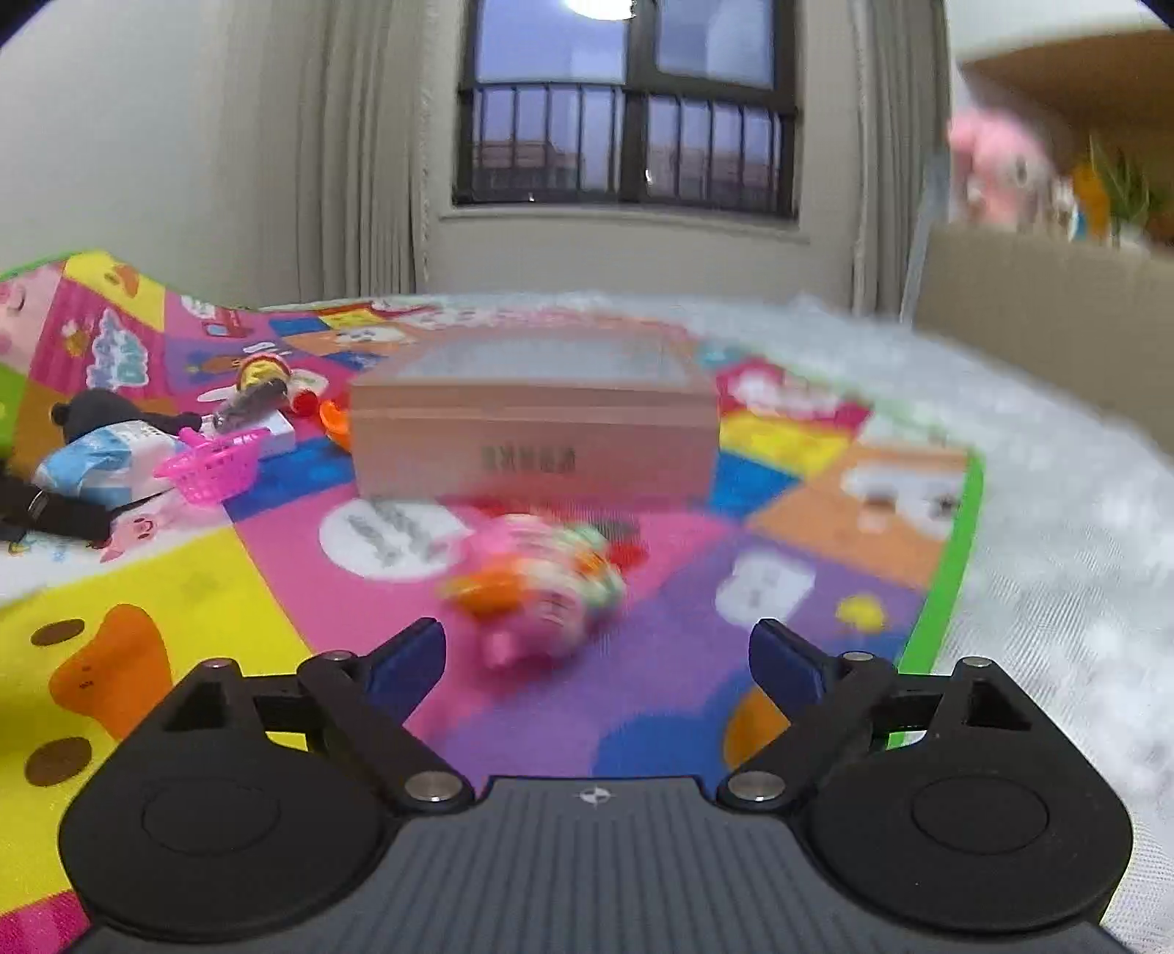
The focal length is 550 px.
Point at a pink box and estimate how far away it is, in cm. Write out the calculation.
Location: (544, 415)
Edge pixels: (350, 410), (719, 417)
Span in the image = √((719 − 350)² + (417 − 410)²) = 369 px
Real span ≈ 18.5 cm
Distance from the camera = focal length × real span / span in the image = 550 × 18.5 / 369 = 27.6 cm
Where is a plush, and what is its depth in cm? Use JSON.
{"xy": [1004, 173], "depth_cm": 95.6}
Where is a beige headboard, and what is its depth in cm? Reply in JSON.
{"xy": [1017, 299], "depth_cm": 88.0}
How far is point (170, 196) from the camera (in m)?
0.90
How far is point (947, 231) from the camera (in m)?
1.14
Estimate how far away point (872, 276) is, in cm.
192.8
